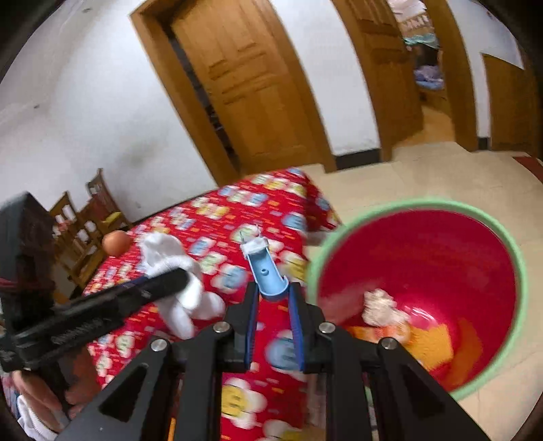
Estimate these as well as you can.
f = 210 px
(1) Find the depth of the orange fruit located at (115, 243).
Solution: 40.6 centimeters
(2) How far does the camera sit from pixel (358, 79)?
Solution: 96.1 centimeters
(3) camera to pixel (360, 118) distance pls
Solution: 115.0 centimeters
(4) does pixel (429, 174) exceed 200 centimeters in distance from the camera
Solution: no
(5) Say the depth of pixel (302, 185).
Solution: 34.5 centimeters
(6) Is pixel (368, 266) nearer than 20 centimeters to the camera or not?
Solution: no
